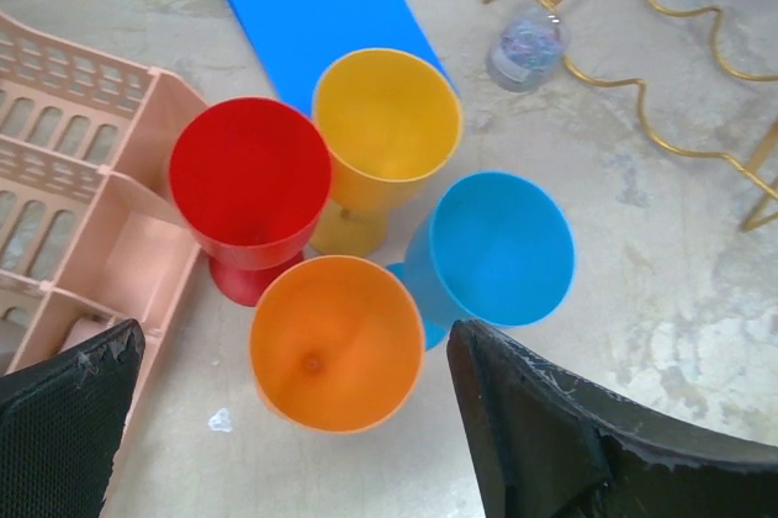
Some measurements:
> To shift a zoomed-in viewing window from the blue cup near (x=485, y=270) over to the orange cup near (x=335, y=329), would the window move left or right?
(A) left
(B) right
A
> Cropping away the half of the image without the red cup near (x=248, y=169), which half would be kept, left or right?
(A) left
(B) right
A
